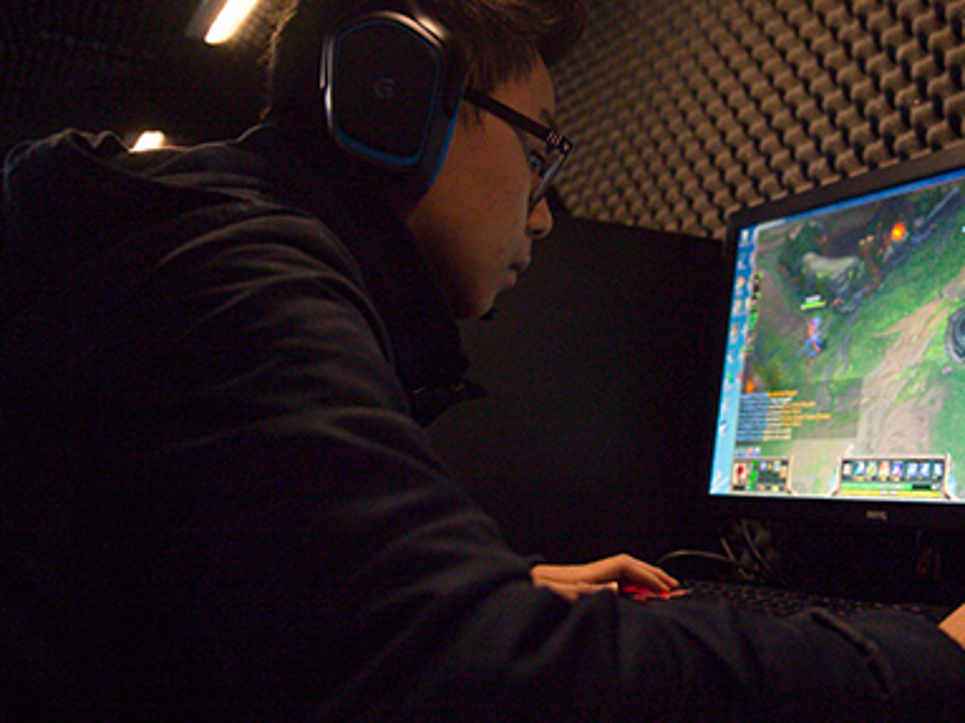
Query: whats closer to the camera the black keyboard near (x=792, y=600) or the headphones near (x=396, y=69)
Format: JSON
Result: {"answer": "headphones"}
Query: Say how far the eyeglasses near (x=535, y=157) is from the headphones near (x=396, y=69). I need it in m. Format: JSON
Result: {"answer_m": 0.177}
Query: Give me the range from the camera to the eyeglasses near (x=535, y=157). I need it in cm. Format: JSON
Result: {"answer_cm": 95.1}
